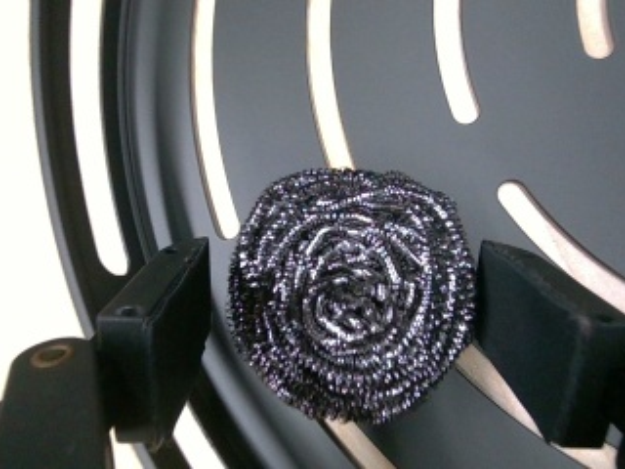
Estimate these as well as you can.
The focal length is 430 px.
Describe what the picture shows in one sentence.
A round, shiny metal scourer sits between two black gripper fingers above a dark grey surface with long curved slots.
distance from camera to the slotted tray at [393, 88]?
roughly 5.2 inches
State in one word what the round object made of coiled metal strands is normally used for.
Scrubbing
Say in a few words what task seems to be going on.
Picking up or placing a metal scourer
